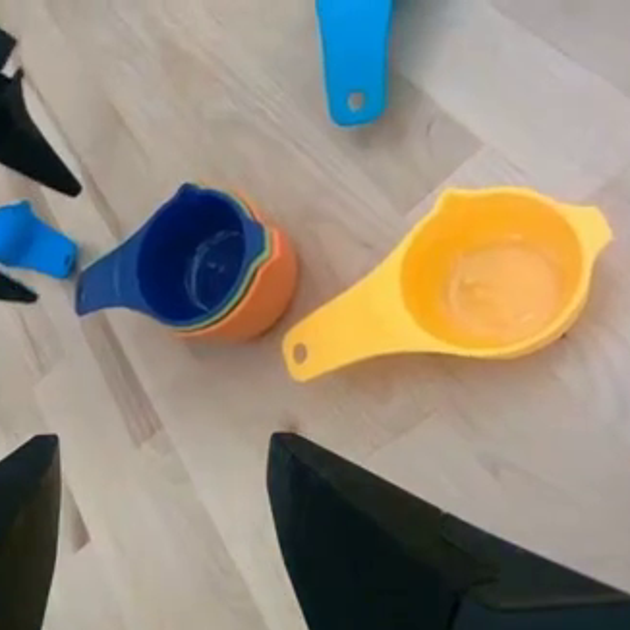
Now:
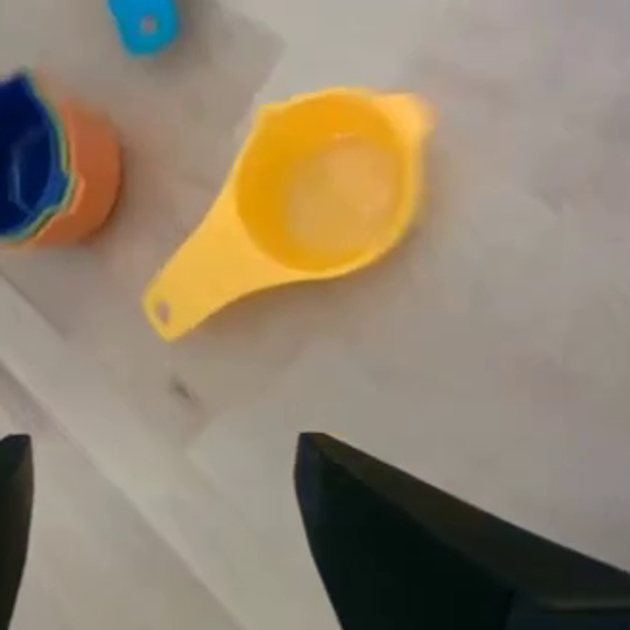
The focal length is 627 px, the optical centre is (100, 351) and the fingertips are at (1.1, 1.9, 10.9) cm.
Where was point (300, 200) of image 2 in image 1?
[463, 285]
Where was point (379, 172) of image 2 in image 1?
[547, 278]
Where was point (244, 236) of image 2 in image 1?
[399, 301]
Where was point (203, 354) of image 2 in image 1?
[327, 404]
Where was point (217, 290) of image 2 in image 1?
[358, 345]
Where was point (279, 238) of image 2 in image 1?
[433, 312]
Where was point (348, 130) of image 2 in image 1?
[527, 232]
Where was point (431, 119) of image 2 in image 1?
[609, 235]
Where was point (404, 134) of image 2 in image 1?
[581, 243]
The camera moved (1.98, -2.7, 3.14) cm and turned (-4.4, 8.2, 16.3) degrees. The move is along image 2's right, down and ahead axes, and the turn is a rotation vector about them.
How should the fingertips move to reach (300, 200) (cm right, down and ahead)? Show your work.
Same point in image 1: (463, 285)
Lens distortion: small
Corrected for the turn = (463, 285) rotated by (4.4, -8.2, -16.3) degrees = (320, 160)
Parallax in y = 160 - 200 = -40 px
Pixels from centre = 160 - 351 = -191 px
Depth = (focal length * move down - pixels from centre * move ahead) / parallax = (627 * (-2.7) - (-191) * 3.14) / (-40) = (-1692.9 - (-599.74)) / (-40) = -1093.16 / (-40) = 27.3 cm
Right of the camera = (x - centre x) * depth / focal length = (300 - 100) * 27.3 / 627 = 8.7 cm
Down from the camera = (y - centre y) * depth / focal length = (200 - 351) * 27.3 / 627 = -6.6 cm
From the fingertips = (right, down, depth) - fingertips = (8.7, -6.6, 27.3) - (1.1, 1.9, 10.9) = (7.6, -8.5, 16.4) cm
Is that point where the fingertips would close? no
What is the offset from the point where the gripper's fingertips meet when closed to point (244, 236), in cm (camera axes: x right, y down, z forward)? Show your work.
Same point in image 1: (399, 301)
Lens distortion: small
Corrected for the turn = (399, 301) rotated by (4.4, -8.2, -16.3) degrees = (268, 190)
Parallax in y = 190 - 236 = -46 px
Pixels from centre = 190 - 351 = -161 px
Depth = (focal length * move down - pixels from centre * move ahead) / parallax = (627 * (-2.7) - (-161) * 3.14) / (-46) = (-1692.9 - (-505.54)) / (-46) = -1187.36 / (-46) = 25.8 cm
Right of the camera = (x - centre x) * depth / focal length = (244 - 100) * 25.8 / 627 = 5.9 cm
Down from the camera = (y - centre y) * depth / focal length = (236 - 351) * 25.8 / 627 = -4.7 cm
From the fingertips = (right, down, depth) - fingertips = (5.9, -4.7, 25.8) - (1.1, 1.9, 10.9) = (4.8, -6.6, 14.9) cm
Is that point where the fingertips would close? no
